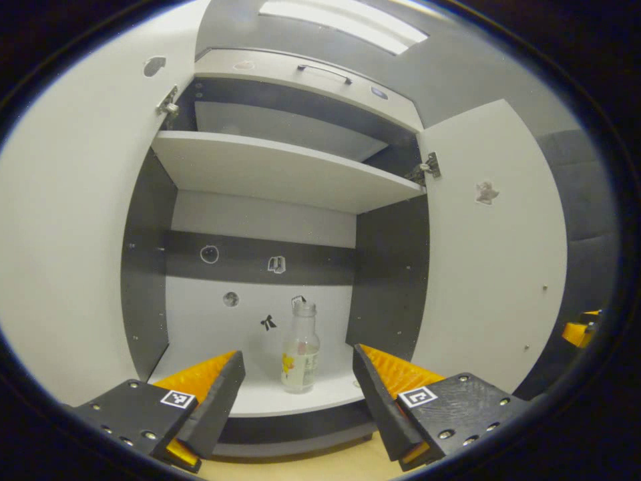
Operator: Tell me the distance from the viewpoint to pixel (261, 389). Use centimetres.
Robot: Around 30.0 cm.
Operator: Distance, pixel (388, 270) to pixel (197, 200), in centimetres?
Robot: Around 50.2 cm.
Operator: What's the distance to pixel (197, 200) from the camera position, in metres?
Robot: Around 0.455 m.
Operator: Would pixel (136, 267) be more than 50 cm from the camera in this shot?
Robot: No.
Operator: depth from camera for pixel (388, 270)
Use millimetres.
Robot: Around 490 mm.
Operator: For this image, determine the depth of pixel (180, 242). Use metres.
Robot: Around 0.427 m.
